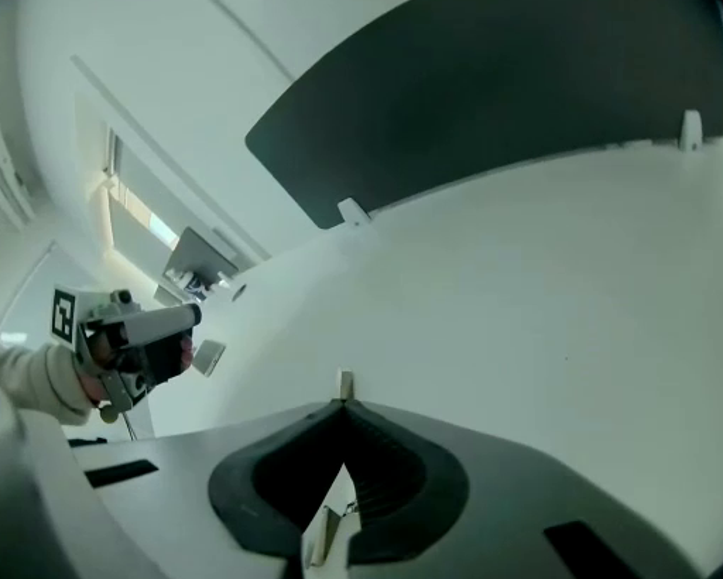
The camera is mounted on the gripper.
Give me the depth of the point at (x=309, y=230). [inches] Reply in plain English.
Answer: Along the camera's viewing axis, the point at (x=309, y=230) is 24.1 inches out.
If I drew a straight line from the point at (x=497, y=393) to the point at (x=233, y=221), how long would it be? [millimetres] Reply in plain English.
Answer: The point at (x=497, y=393) and the point at (x=233, y=221) sit about 801 millimetres from each other.
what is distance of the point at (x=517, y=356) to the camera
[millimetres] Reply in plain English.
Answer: Along the camera's viewing axis, the point at (x=517, y=356) is 151 millimetres out.
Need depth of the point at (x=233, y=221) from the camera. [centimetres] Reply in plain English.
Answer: Seen from the camera, the point at (x=233, y=221) lies at a depth of 63.8 centimetres.
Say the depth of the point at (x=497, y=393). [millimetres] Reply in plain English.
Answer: The point at (x=497, y=393) has a depth from the camera of 142 millimetres.
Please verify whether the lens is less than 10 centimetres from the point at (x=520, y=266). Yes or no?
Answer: No.
